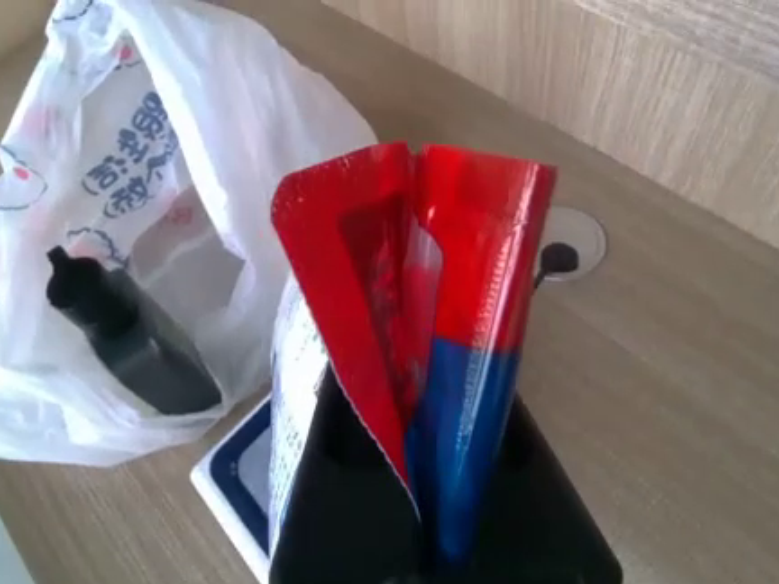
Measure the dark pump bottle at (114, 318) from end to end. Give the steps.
Actual span ~ 12.6 cm
Endpoints: (48, 252), (205, 409)
Apparent span = sqrt((205 - 48)**2 + (409 - 252)**2) = 222 px
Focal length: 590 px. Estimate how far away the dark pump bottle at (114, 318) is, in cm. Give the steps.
Depth = focal length * actual span / apparent span = 590 * 12.6 / 222 = 33.5 cm
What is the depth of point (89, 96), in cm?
43.6
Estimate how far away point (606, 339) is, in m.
0.361
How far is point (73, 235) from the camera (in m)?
0.453
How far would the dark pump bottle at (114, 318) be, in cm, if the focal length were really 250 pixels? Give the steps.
Depth = focal length * actual span / apparent span = 250 * 12.6 / 222 = 14.2 cm
